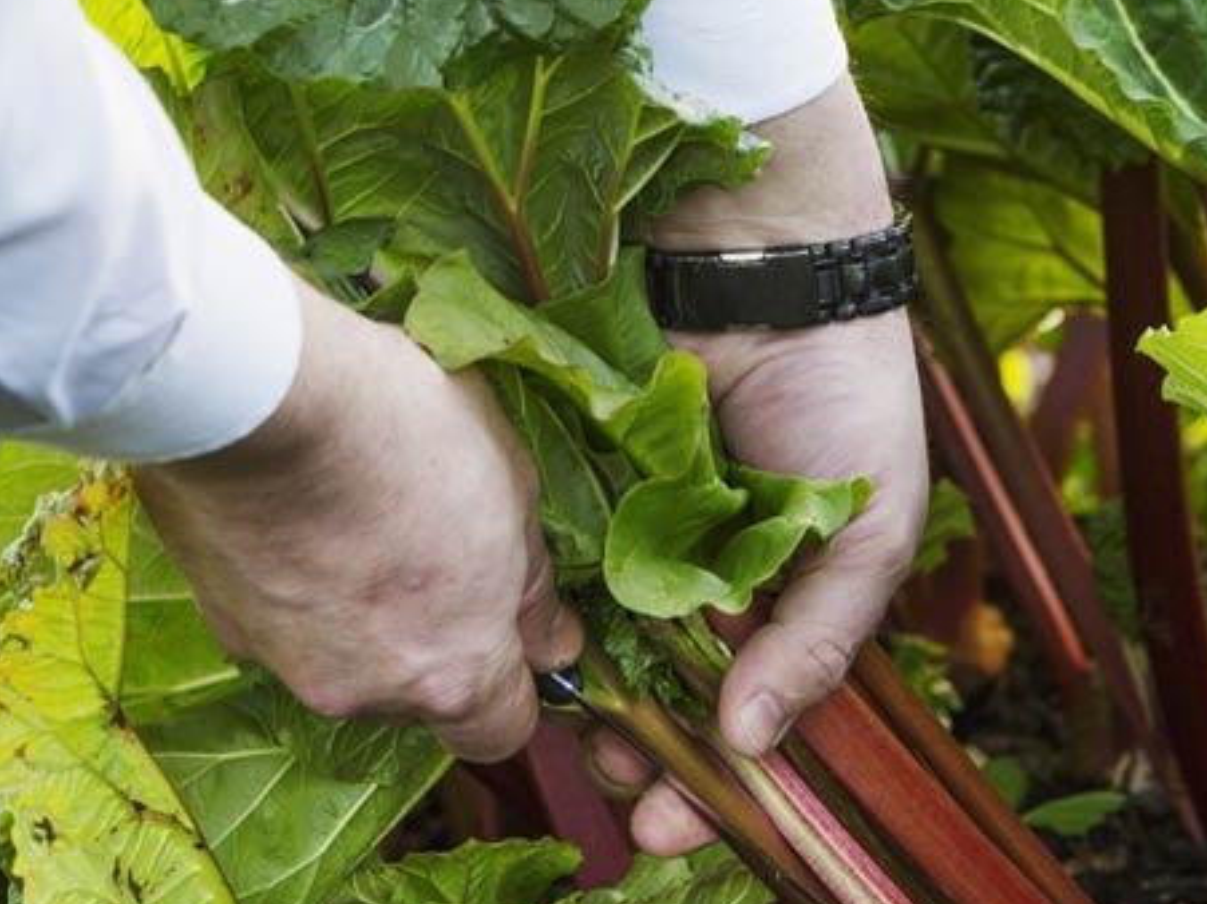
As far as I can tell, the red rhubarb stalk at 1168,520 is 1285 millimeters from the camera.
From the lens, the wristwatch at 785,284 is about 1036 millimeters away.
